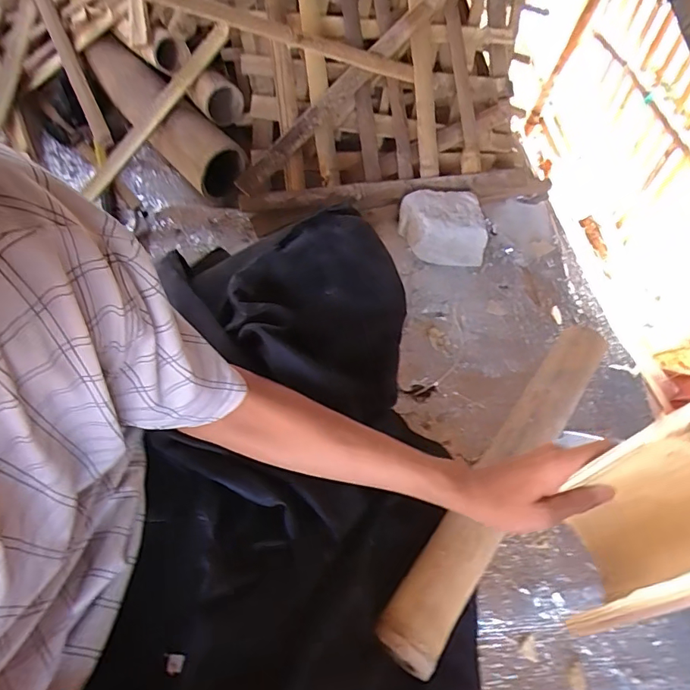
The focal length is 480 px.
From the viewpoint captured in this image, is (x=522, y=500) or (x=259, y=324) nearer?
(x=522, y=500)

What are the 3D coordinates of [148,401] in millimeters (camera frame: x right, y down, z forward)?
(-142, 41, 352)

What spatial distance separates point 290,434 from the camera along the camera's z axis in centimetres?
47.7

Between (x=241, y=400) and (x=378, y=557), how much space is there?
0.802 ft

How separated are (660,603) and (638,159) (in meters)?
1.820

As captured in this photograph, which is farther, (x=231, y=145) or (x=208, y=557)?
(x=231, y=145)

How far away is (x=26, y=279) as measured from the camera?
209mm

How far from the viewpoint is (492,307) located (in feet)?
2.663

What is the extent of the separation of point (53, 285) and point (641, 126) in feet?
6.622

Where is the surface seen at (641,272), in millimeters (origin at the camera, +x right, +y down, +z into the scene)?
(1031, -251, 1683)

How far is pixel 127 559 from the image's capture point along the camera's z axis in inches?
16.41

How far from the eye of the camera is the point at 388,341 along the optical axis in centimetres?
62.7

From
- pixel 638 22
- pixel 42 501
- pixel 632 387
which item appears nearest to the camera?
pixel 42 501

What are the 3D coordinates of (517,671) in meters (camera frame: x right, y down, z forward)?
(0.196, 0.370, 0.550)

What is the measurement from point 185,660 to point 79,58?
38.19 inches

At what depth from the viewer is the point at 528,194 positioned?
0.963 m

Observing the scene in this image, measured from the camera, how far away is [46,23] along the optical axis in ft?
2.807

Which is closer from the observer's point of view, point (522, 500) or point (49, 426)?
point (49, 426)

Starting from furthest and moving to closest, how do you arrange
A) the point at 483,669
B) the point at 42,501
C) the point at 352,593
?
the point at 483,669 > the point at 352,593 > the point at 42,501

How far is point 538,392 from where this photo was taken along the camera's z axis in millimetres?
676

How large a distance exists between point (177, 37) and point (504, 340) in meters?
0.723

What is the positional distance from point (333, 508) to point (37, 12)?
1.011 metres

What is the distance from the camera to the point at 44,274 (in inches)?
8.41
